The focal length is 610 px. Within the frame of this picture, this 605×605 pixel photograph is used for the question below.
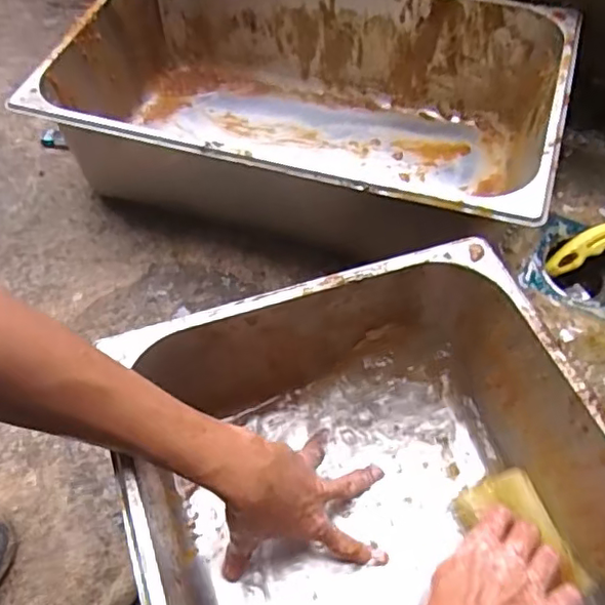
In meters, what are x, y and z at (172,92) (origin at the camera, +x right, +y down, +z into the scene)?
(-0.174, -0.277, 0.818)

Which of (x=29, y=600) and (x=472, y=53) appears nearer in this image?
(x=29, y=600)

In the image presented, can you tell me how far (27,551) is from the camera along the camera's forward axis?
0.50 meters

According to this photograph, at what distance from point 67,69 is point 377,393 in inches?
18.96

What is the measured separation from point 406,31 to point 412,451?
18.92 inches

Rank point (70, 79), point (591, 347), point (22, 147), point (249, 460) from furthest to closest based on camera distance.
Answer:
point (22, 147) → point (70, 79) → point (591, 347) → point (249, 460)

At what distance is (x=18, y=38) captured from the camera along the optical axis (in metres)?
0.90

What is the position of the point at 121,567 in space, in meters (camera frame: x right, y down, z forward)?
(-0.153, 0.224, 0.493)

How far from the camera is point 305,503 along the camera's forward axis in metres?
0.43

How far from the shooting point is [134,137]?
581 millimetres

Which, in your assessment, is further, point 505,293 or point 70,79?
point 70,79

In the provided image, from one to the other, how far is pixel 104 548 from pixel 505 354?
14.61 inches

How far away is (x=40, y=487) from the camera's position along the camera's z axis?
52.9cm

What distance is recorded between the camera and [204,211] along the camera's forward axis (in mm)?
681

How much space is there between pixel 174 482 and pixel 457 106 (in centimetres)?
56.4

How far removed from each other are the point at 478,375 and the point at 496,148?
34.8 centimetres

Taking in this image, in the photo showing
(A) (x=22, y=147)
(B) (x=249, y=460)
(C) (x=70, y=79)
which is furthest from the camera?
(A) (x=22, y=147)

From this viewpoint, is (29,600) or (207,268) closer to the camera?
(29,600)

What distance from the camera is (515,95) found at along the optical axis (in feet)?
2.44

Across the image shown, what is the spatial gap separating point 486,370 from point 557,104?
26.2cm

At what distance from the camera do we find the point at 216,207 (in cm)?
67.6

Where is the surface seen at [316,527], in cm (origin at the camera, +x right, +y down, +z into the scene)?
(1.0, 16.7, 44.0)

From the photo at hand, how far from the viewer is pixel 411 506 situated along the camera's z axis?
1.681 feet
